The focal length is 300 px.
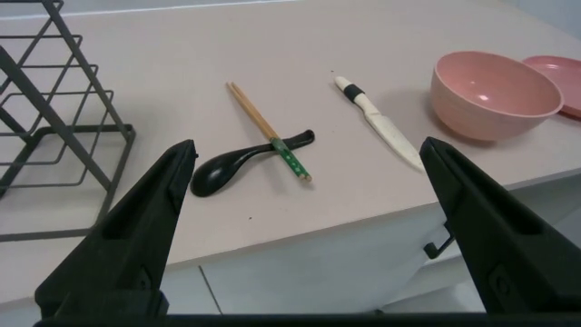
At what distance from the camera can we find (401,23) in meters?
0.67

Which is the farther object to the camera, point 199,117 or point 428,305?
point 428,305

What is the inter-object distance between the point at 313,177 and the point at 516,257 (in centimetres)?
26.7

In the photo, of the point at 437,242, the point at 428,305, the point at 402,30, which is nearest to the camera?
the point at 437,242

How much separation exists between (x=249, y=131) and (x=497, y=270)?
0.34 metres

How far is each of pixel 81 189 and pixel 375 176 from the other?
1.072 ft

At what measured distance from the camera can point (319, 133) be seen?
39.2 centimetres

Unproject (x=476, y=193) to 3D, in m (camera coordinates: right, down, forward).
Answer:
(0.058, 0.008, 0.090)

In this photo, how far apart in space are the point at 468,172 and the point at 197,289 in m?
0.34

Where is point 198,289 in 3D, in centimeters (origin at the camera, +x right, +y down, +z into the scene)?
(-10.8, 14.8, 35.6)

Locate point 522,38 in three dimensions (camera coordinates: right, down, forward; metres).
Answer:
(0.517, -0.282, 0.639)

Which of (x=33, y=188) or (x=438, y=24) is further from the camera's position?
(x=438, y=24)

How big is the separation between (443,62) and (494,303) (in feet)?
1.32

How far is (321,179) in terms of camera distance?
338 millimetres

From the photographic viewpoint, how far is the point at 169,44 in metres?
0.56

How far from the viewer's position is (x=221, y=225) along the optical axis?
0.29 metres

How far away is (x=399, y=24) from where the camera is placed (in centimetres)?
67.0

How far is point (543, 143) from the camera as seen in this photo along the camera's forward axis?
39.3 cm

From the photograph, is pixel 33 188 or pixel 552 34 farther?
pixel 552 34

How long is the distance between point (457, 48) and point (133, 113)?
1.994 feet

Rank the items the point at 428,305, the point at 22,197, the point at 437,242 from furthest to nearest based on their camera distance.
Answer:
the point at 428,305 > the point at 437,242 > the point at 22,197

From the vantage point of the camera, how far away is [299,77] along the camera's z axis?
1.605 ft

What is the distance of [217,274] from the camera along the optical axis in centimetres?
33.4
